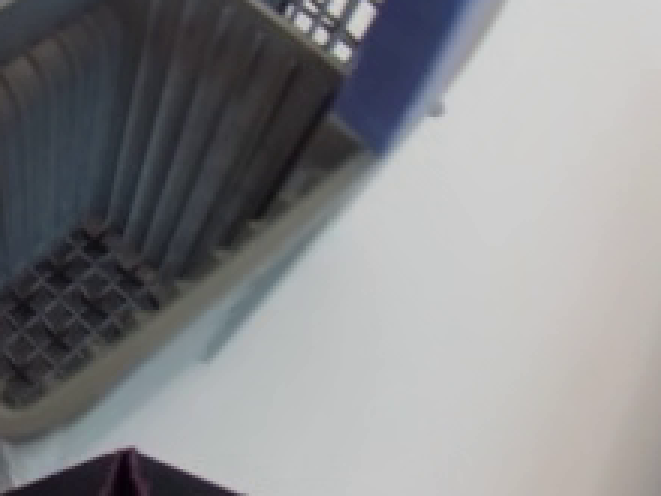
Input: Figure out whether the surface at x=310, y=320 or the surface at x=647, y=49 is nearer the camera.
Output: The surface at x=310, y=320
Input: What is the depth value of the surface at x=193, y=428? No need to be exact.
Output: Approximately 19 centimetres
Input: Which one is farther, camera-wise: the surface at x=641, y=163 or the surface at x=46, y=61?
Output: The surface at x=641, y=163
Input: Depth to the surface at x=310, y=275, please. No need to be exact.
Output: Approximately 23 centimetres
